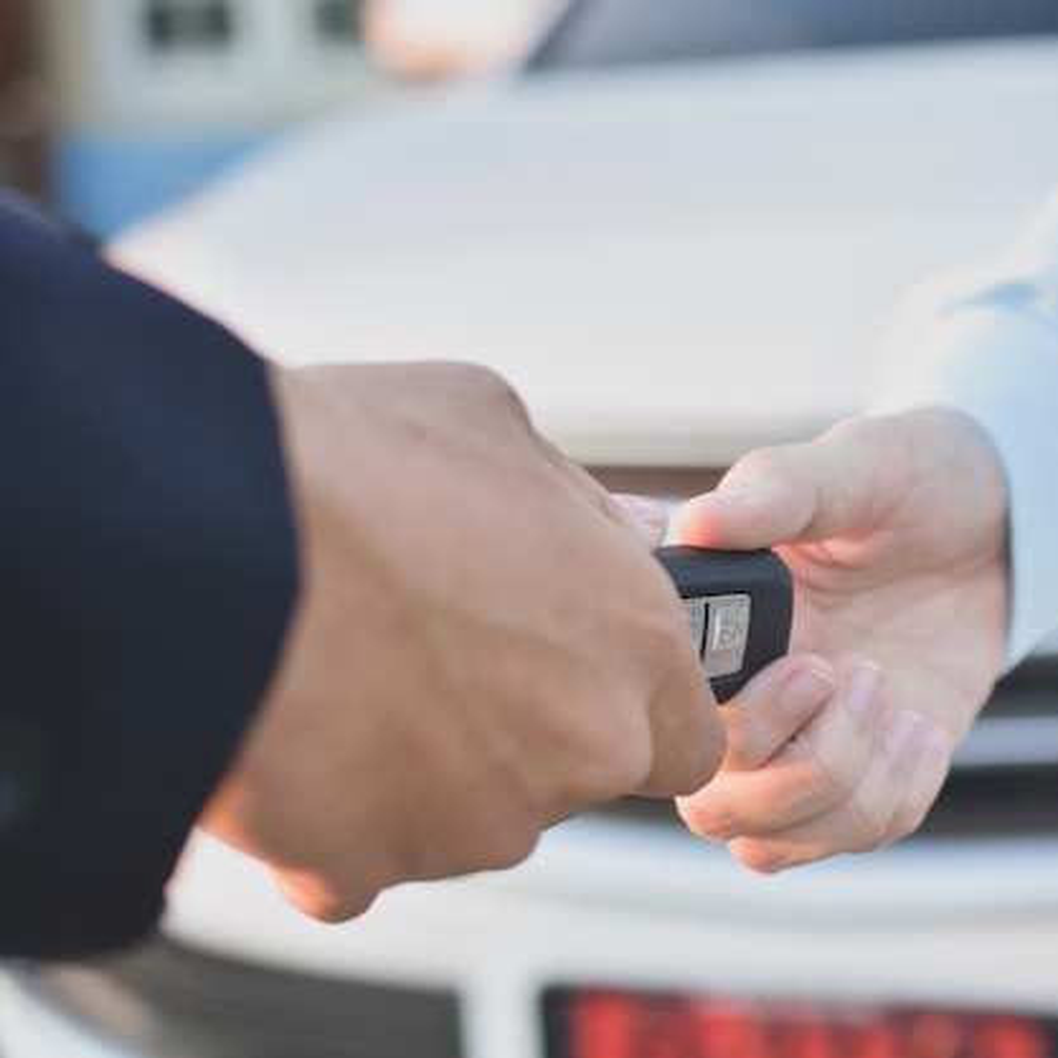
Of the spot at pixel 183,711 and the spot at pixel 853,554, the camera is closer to the spot at pixel 183,711.
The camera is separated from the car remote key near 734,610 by 81 centimetres.
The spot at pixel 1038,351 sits 89 centimetres from the camera.
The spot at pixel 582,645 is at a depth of 73 centimetres.
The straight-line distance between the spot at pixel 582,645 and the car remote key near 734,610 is 8 centimetres.
